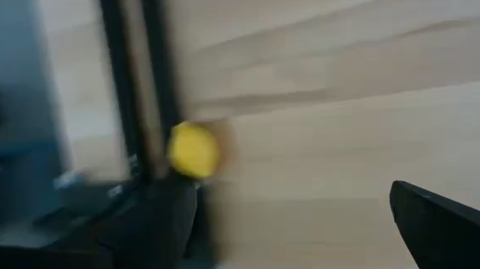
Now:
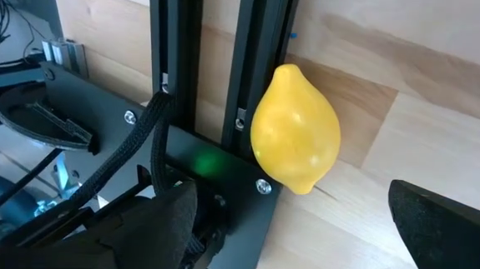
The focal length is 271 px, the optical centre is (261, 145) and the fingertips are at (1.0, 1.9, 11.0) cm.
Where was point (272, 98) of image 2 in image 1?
[173, 139]
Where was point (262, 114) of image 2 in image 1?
[169, 147]
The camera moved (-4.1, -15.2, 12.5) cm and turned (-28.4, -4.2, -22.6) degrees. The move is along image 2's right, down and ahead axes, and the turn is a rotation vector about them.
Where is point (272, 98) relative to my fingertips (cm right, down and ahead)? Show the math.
In image 1: (173, 139)
Lens distortion: small
Corrected for the turn = (173, 139) rotated by (28.4, 4.2, 22.6) degrees = (220, -42)
Disparity in y = -42 − 98 = -140 px
Pixels from centre = -42 − 145 = -187 px
Depth = (focal length × move down − pixels from centre × move ahead) / disparity = (271 × (-15.2) − (-187) × 12.5) / (-140) = (-4119.2 − (-2337.5)) / (-140) = -1781.7 / (-140) = 12.7 cm
Right of the camera = (x − centre x) × depth / focal length = (272 − 261) × 12.7 / 271 = 0.5 cm
Down from the camera = (y − centre y) × depth / focal length = (98 − 145) × 12.7 / 271 = -2.2 cm
Offset = (right, down, depth) − fingertips = (0.5, -2.2, 12.7) − (1.0, 1.9, 11.0) = (-0.5, -4.1, 1.7) cm
Is that point where the fingertips would close? no
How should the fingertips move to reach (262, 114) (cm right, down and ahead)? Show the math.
In image 1: (169, 147)
Lens distortion: small
Corrected for the turn = (169, 147) rotated by (28.4, 4.2, 22.6) degrees = (214, -33)
Disparity in y = -33 − 114 = -147 px
Pixels from centre = -33 − 145 = -178 px
Depth = (focal length × move down − pixels from centre × move ahead) / disparity = (271 × (-15.2) − (-178) × 12.5) / (-147) = (-4119.2 − (-2225)) / (-147) = -1894.2 / (-147) = 12.9 cm
Right of the camera = (x − centre x) × depth / focal length = (262 − 261) × 12.9 / 271 = 0.0 cm
Down from the camera = (y − centre y) × depth / focal length = (114 − 145) × 12.9 / 271 = -1.5 cm
Offset = (right, down, depth) − fingertips = (0.0, -1.5, 12.9) − (1.0, 1.9, 11.0) = (-1.0, -3.4, 1.9) cm
Is that point where the fingertips would close? no
